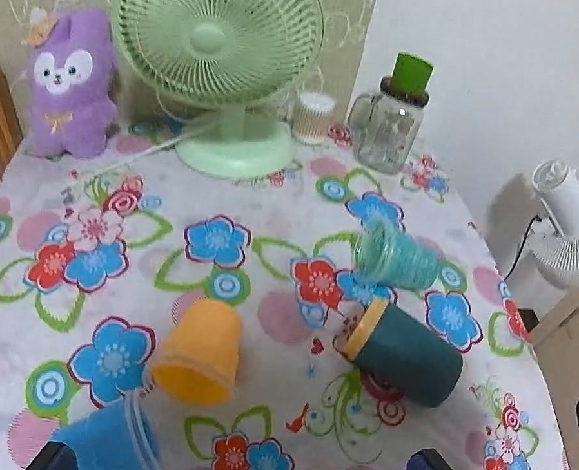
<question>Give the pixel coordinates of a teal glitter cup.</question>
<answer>column 395, row 261</answer>
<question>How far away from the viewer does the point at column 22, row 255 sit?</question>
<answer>0.391 m.</answer>
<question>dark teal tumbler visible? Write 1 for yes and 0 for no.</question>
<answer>1</answer>
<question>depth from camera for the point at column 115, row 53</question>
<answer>0.491 m.</answer>
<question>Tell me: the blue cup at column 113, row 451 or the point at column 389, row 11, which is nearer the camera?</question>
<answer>The blue cup at column 113, row 451.</answer>
